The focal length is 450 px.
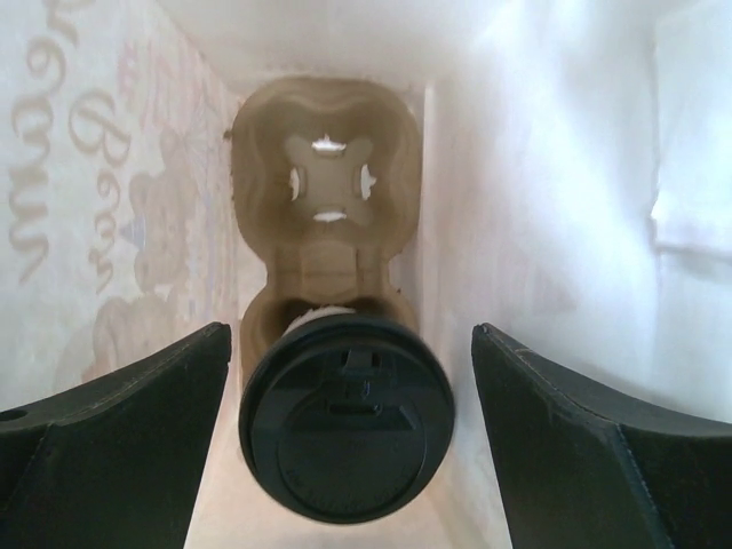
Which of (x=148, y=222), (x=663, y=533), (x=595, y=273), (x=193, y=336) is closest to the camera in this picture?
(x=663, y=533)

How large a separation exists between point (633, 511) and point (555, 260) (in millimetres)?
73

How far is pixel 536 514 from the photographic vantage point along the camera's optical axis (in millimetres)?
95

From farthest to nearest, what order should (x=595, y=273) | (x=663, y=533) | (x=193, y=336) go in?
(x=193, y=336)
(x=595, y=273)
(x=663, y=533)

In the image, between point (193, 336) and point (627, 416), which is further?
point (193, 336)

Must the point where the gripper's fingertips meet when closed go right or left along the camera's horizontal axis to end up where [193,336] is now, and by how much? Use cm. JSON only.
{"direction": "left", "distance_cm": 4.5}

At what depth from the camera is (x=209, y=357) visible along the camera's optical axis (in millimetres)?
132

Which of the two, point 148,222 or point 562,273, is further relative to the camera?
point 148,222

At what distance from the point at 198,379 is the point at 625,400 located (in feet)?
0.34

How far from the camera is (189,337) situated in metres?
0.13

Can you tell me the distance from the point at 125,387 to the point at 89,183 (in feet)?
0.25

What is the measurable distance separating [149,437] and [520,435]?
8.4cm

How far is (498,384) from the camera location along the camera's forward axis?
0.12 m

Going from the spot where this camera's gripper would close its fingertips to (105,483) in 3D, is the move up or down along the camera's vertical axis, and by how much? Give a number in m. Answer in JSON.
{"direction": "down", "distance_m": 0.018}

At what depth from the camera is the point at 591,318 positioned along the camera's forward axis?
10.9cm

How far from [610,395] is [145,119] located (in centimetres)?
16.7

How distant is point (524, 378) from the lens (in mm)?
101

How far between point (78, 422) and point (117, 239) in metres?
0.09

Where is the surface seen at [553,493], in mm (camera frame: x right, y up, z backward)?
(36, -42, -87)

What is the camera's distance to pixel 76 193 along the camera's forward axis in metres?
0.13

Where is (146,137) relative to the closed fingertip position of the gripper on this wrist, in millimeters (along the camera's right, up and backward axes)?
(-74, 70, -11)

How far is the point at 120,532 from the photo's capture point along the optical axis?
0.09 meters

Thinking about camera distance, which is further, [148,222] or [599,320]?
[148,222]

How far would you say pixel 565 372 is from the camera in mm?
101

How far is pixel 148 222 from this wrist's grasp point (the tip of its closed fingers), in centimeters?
8.5

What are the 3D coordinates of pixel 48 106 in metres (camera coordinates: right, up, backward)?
(-0.090, 0.048, -0.124)

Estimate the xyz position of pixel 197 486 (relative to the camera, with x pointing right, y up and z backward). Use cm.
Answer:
(-4.7, -5.7, -12.2)
